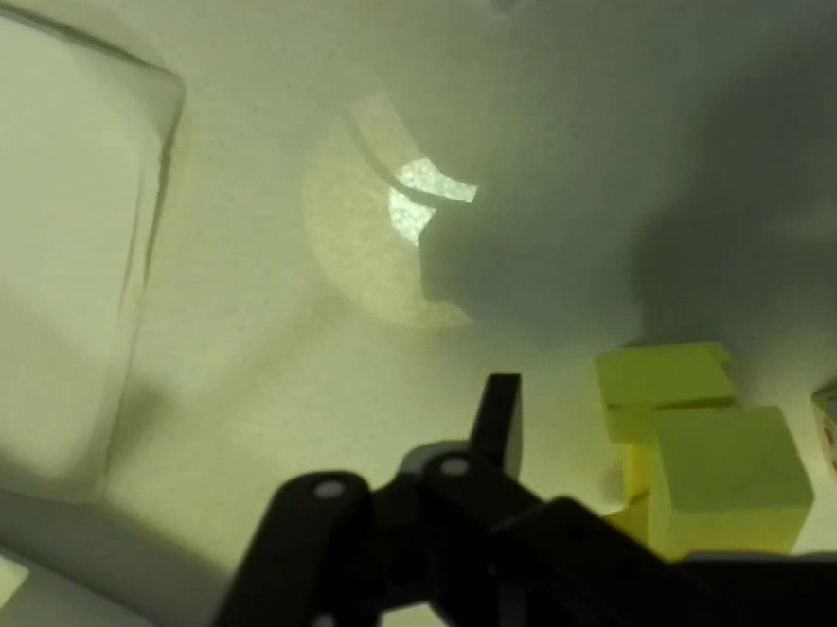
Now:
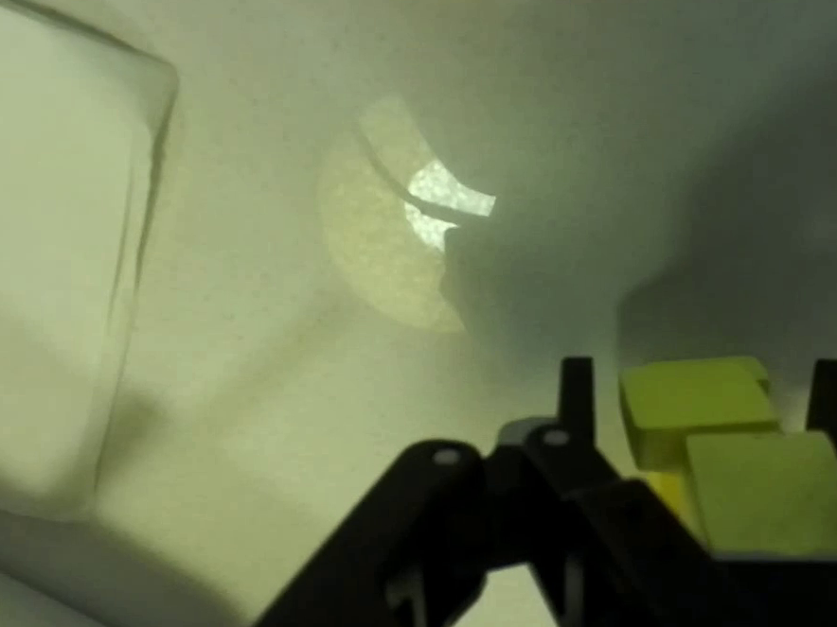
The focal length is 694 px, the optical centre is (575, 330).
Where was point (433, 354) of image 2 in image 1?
[423, 341]
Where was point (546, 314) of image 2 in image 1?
[528, 303]
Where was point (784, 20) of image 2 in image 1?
[740, 31]
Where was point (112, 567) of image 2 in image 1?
[121, 547]
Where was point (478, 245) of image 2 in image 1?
[462, 235]
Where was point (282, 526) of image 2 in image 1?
hidden
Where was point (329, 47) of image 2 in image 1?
[324, 58]
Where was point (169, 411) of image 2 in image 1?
[176, 398]
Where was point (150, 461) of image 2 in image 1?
[157, 446]
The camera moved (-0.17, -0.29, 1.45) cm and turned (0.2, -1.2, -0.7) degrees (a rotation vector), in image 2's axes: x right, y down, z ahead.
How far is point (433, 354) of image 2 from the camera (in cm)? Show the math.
Match in image 1: (423, 341)
Lens distortion: small
With the camera's turn undone = (423, 341) rotated by (-0.2, 1.2, 0.7) degrees = (438, 342)
Shift in y = 342 - 354 = -12 px
Pixels from centre = 342 - 330 = 12 px
Depth = (focal length * move down - pixels from centre * move ahead) / shift = (694 * (-0.29) - 12 * 1.45) / (-12) = (-201.26 - 17.4) / (-12) = -218.66 / (-12) = 18.2 cm
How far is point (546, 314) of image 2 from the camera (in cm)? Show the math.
Match in image 1: (528, 303)
Lens distortion: small
With the camera's turn undone = (528, 303) rotated by (-0.2, 1.2, 0.7) degrees = (543, 305)
Shift in y = 305 - 314 = -9 px, too small to triangulate
Depth by eye ≈ 17.5 cm
